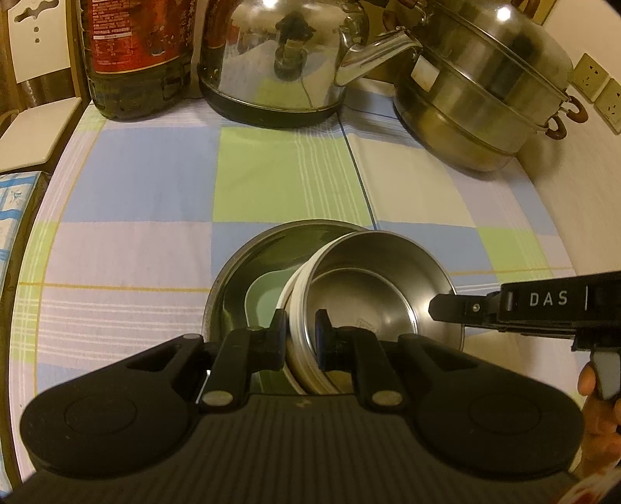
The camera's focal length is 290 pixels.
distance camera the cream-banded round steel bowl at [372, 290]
19.5 centimeters.
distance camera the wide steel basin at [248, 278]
23.4 centimeters.
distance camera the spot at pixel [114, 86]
26.3 centimeters.
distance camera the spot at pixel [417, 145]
42.2 centimeters.
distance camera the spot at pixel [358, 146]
38.4 centimeters.
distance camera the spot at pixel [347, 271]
19.2 centimeters.
